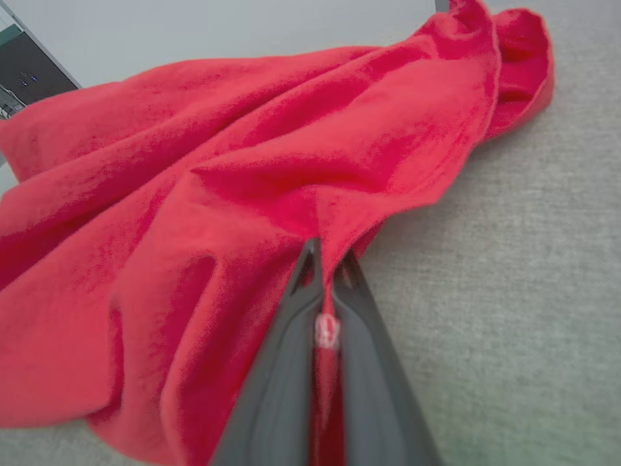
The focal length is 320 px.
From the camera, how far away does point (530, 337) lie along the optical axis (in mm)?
81

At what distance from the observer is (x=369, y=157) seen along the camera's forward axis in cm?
11.1

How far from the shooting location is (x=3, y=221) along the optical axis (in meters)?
0.14

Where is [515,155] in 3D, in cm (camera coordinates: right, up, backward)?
(8.0, 3.0, -11.7)

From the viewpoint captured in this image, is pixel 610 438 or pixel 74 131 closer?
pixel 610 438

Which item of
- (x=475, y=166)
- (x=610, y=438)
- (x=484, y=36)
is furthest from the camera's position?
(x=484, y=36)

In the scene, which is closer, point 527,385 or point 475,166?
point 527,385

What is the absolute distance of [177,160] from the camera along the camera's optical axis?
0.14m

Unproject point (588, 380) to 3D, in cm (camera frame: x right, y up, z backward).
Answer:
(6.8, -3.6, -7.1)

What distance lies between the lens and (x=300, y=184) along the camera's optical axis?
0.362 feet

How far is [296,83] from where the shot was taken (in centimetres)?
15.1

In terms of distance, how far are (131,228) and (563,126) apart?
17.7 cm

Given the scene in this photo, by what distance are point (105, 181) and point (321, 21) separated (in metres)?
0.55

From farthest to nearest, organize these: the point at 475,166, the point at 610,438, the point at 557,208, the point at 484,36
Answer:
the point at 484,36 > the point at 475,166 > the point at 557,208 > the point at 610,438

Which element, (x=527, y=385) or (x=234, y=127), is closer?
(x=527, y=385)

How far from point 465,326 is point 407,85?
10.0 cm

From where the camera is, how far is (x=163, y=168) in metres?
0.14

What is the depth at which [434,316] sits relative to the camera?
0.09 m

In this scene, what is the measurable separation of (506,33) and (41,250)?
0.24 meters

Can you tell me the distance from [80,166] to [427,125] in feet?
0.48

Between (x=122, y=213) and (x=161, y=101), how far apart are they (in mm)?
60

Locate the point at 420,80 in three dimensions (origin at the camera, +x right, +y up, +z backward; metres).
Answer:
(0.049, 0.067, -0.135)

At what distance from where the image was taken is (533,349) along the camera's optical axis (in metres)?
0.08
